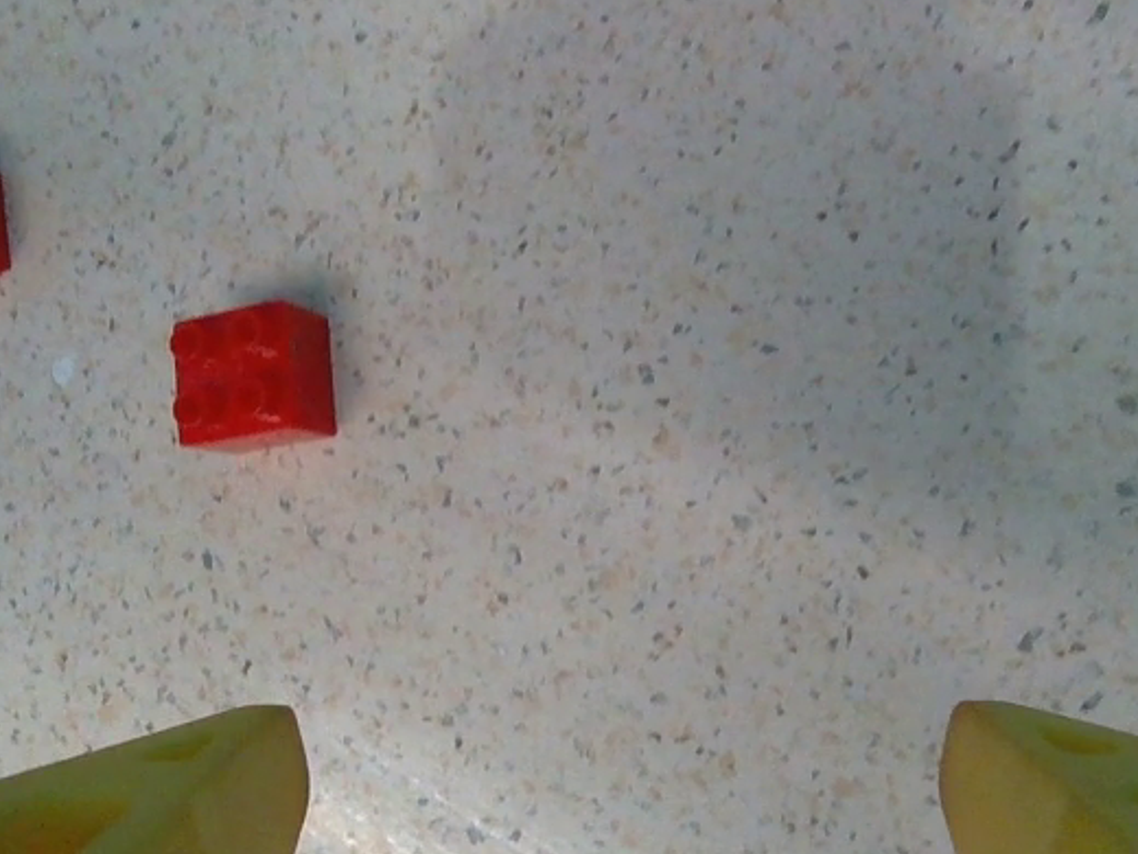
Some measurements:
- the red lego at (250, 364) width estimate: 4 cm
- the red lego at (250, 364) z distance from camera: 20 cm
